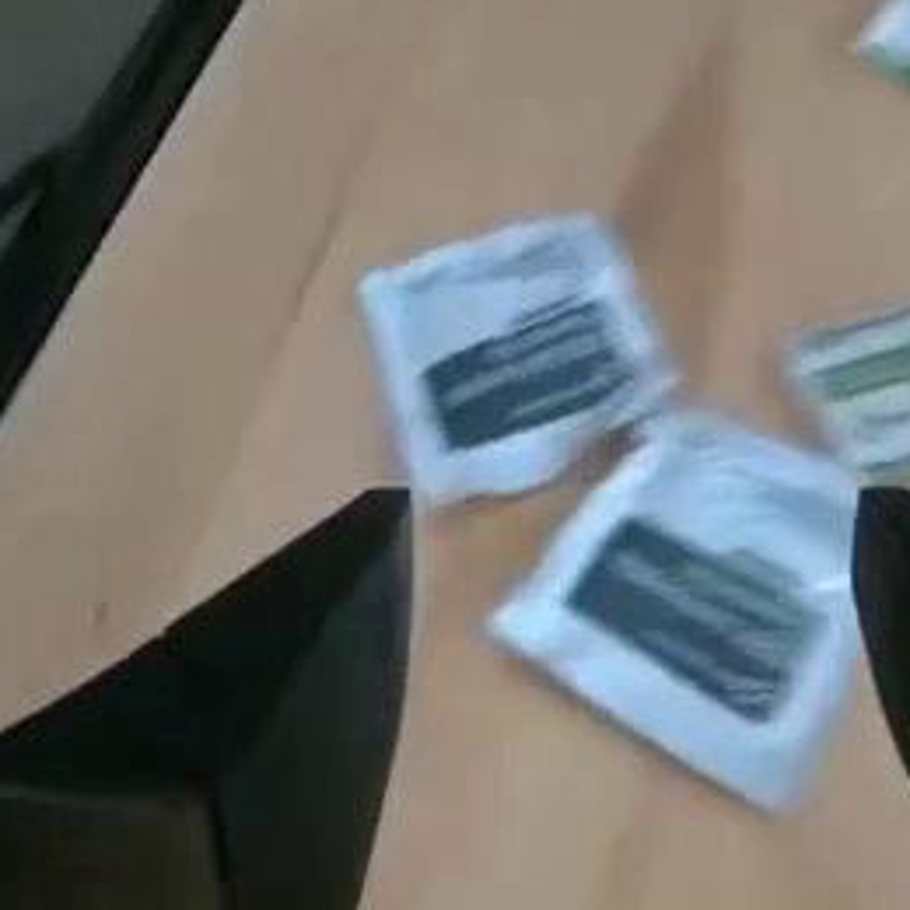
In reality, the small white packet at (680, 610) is 5.1 cm wide.
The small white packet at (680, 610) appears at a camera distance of 18.3 cm.
